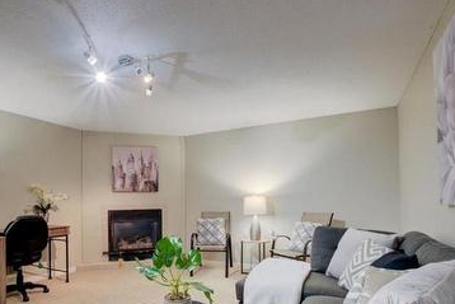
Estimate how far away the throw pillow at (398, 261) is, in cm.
188.6
